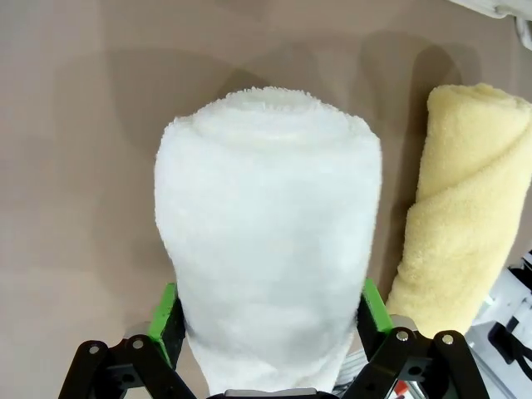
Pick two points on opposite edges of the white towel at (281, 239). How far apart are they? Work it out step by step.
True span ≈ 7.0 cm
Edges: (163, 241), (373, 238)
Span in pixels = √((373 − 163)² + (241 − 238)²) = 210 px
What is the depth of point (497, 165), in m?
0.13
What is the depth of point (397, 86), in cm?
15.6
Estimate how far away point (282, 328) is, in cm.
9.9
